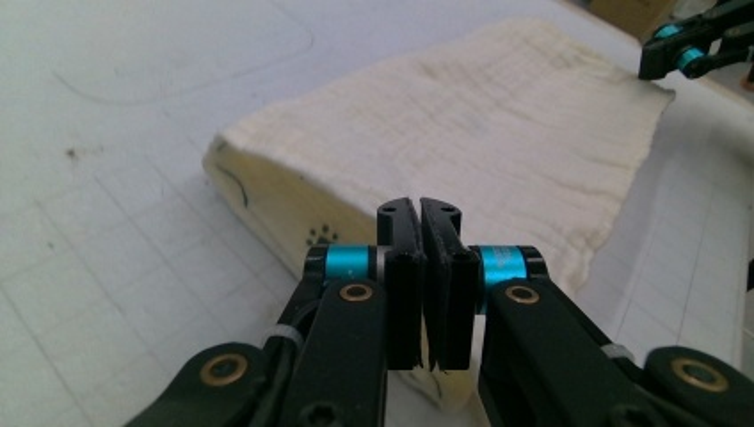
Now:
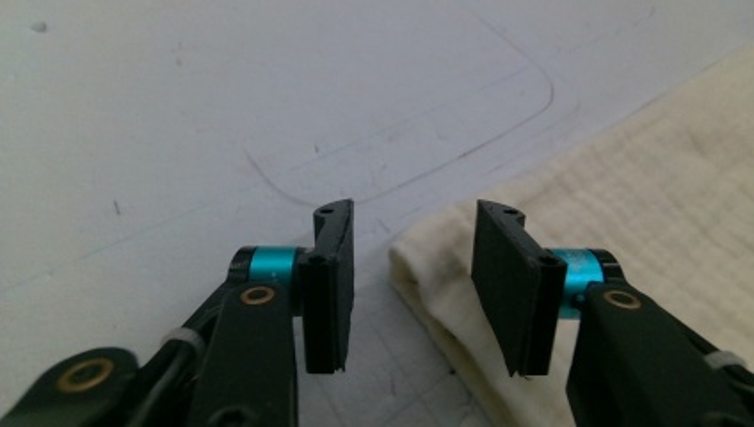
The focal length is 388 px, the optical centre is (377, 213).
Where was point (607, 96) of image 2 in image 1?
[354, 45]
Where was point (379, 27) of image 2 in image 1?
out of view
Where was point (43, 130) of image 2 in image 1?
out of view
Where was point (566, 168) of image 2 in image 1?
[312, 83]
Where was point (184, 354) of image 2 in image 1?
on the gripper
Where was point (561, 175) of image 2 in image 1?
[307, 87]
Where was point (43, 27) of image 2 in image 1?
out of view
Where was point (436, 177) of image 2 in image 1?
[212, 87]
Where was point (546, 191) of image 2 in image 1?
[295, 95]
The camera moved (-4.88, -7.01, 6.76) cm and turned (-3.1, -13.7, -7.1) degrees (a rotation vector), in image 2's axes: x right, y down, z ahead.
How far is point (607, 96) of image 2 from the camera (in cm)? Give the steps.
Match in image 1: (354, 45)
Lens distortion: small
Corrected for the turn = (354, 45) rotated by (3.1, 13.7, 7.1) degrees = (472, 20)
Parallax in x = 472 - 607 = -135 px
Pixels from centre = 472 - 377 = 95 px
Depth = (focal length × move right - pixels from centre × move ahead) / parallax = (388 × (-4.88) - 95 × 6.76) / (-135) = (-1893.44 - 642.2) / (-135) = -2535.64 / (-135) = 18.8 cm
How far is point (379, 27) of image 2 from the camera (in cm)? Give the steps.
Match in image 1: out of view, so can't triangulate
Depth by eye ≈ 19.0 cm
